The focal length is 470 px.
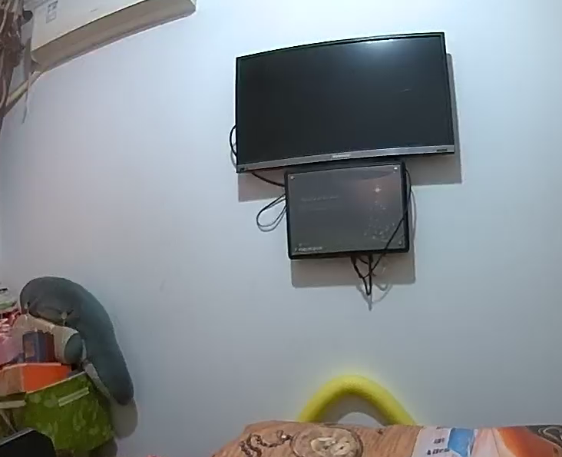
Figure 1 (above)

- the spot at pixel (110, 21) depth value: 1.85 m
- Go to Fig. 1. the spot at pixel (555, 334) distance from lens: 1.34 m
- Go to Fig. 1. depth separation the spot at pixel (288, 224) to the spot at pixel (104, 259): 0.29 m
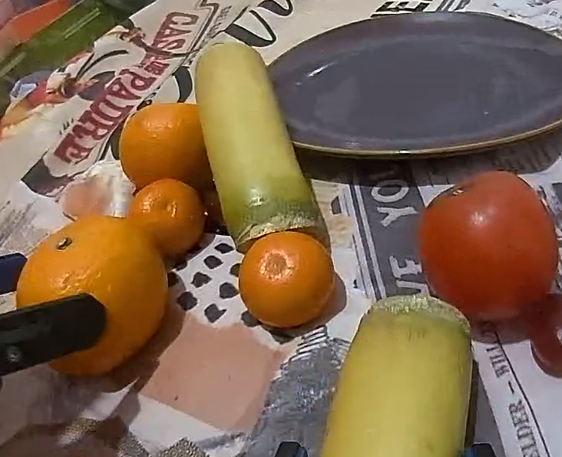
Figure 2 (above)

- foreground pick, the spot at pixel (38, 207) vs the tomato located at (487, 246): the tomato located at (487, 246)
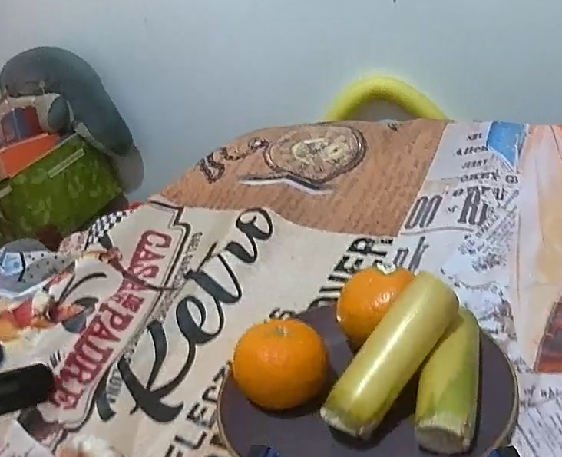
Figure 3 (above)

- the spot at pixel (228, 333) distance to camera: 0.40 m
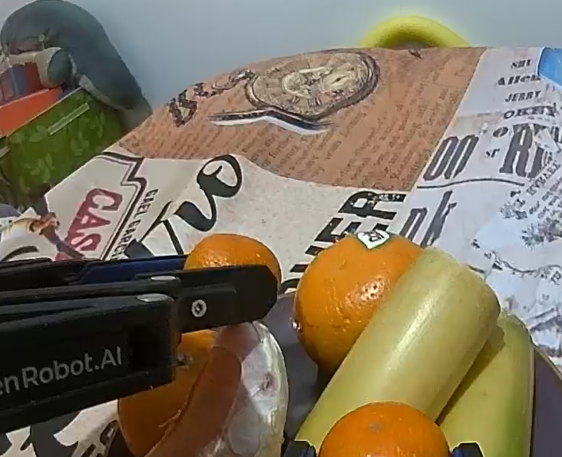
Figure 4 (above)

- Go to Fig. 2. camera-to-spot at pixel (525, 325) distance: 0.14 m
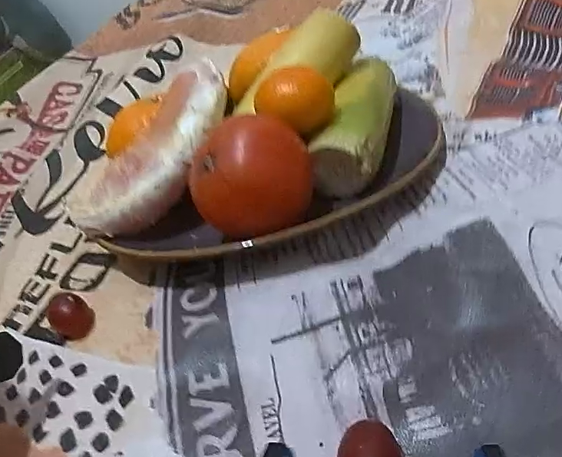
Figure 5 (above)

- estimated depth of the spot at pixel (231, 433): 0.15 m
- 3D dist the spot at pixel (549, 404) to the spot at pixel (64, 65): 0.58 m
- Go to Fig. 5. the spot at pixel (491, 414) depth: 0.13 m
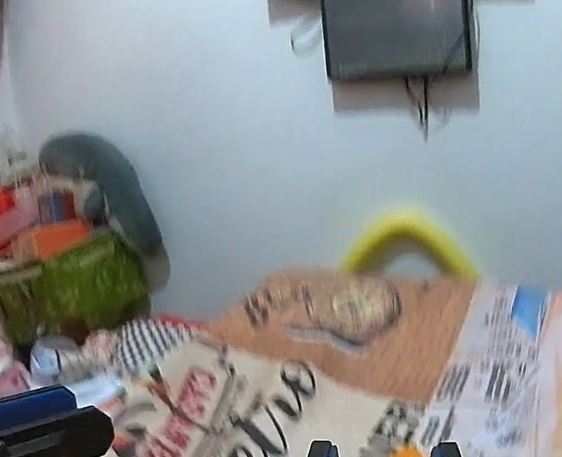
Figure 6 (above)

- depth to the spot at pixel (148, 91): 1.62 m
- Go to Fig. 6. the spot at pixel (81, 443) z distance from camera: 0.15 m
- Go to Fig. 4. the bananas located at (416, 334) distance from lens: 0.14 m
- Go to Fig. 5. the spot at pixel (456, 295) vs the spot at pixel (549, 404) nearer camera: the spot at pixel (549, 404)
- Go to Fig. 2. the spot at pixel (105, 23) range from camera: 1.49 m
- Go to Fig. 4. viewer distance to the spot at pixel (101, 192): 0.43 m
